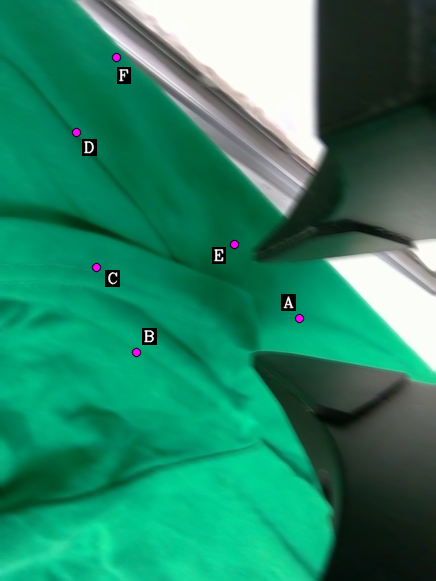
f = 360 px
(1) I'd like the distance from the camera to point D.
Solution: 13.1 cm
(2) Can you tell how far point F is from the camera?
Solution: 13.4 cm
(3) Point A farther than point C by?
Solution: 5.8 cm
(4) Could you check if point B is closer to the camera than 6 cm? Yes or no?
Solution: No
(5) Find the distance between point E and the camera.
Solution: 16.8 cm
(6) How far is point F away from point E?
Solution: 8.8 cm
